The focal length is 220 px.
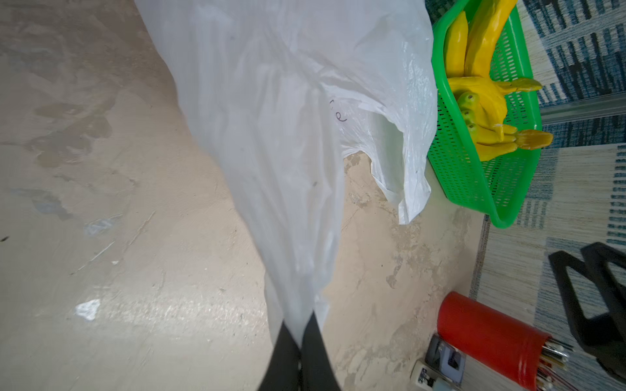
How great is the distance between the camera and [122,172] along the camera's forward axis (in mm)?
205

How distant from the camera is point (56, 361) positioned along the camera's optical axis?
189 millimetres

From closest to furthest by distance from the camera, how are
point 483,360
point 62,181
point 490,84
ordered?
1. point 62,181
2. point 490,84
3. point 483,360

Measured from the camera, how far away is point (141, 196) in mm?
212

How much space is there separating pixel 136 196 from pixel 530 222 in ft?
2.730

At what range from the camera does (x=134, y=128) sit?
20.8cm

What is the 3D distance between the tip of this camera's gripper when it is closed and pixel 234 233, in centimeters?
18.0

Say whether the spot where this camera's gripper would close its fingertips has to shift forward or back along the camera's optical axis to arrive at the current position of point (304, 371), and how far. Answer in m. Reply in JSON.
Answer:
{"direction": "back", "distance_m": 0.032}

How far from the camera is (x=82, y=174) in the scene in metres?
0.192

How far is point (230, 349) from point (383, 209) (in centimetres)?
29.6

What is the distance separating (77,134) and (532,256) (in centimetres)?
87.1

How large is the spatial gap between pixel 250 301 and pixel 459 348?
48.2 centimetres

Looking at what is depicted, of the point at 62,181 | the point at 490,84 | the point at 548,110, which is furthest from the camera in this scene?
the point at 548,110

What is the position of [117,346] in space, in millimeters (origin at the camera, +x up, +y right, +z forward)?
(-141, -176, 208)

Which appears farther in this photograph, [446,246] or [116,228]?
[446,246]

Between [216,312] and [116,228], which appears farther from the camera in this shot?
[216,312]

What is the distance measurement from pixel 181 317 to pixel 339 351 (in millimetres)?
242

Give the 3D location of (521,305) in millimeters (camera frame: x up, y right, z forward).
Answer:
(-267, 539, 537)

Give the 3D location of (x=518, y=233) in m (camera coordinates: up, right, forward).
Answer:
(-0.107, 0.572, 0.579)

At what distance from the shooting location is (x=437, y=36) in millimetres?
286

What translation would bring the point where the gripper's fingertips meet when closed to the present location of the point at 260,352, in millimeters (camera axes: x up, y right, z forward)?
(-143, -53, 184)

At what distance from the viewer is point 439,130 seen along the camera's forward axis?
14.41 inches

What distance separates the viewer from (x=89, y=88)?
192 mm

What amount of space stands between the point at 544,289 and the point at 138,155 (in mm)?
826

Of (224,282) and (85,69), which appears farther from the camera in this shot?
(224,282)

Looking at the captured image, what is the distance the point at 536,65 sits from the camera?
0.492m

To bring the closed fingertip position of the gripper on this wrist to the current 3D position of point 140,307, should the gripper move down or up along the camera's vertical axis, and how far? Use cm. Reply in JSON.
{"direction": "down", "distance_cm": 5.8}
